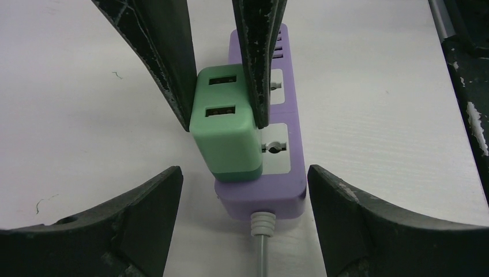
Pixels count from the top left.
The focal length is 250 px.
[request] Image-space vertical direction needed to move the purple power strip onto the teal plug: up or down?
[reply] up
[request] From the camera's viewpoint, is the gripper to the left of the purple power strip? Return a boolean.
[reply] true
